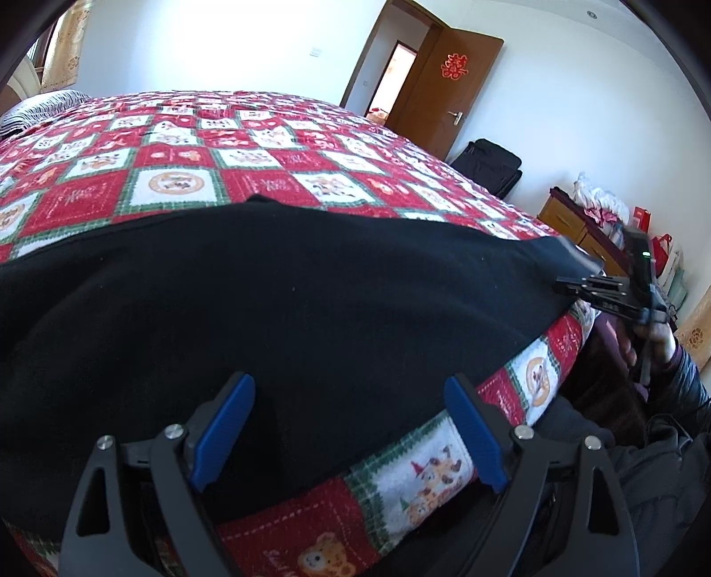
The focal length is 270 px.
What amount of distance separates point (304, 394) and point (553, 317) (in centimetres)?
31.3

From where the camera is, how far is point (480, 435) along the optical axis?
0.072 m

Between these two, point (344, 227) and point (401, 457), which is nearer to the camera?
point (401, 457)

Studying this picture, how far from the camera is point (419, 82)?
7.131 feet

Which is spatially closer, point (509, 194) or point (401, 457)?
point (401, 457)

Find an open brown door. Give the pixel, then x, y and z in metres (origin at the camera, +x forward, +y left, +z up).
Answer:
(445, 89), at (1.986, -0.995, 2.165)

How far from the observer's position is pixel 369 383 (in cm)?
13.3

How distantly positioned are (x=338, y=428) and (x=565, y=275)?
39.2cm

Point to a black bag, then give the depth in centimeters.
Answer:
(487,164), 195.4 centimeters

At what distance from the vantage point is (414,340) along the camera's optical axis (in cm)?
16.4

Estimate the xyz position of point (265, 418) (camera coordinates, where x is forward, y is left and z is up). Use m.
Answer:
(0.102, 0.034, -0.048)

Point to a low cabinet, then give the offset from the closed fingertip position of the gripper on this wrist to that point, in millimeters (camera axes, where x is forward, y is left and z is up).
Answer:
(573, 222), offset (1011, -1350, 514)

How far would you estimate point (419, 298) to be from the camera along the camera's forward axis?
18.8cm

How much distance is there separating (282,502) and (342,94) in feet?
9.453

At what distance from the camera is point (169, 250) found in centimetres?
11.8

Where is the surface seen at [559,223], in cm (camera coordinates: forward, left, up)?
(122.0, -128.9, 48.5)

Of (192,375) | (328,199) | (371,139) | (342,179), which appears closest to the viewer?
(192,375)

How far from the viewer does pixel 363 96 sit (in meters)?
3.494

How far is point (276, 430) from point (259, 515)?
1.69 inches

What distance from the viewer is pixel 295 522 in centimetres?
9.2
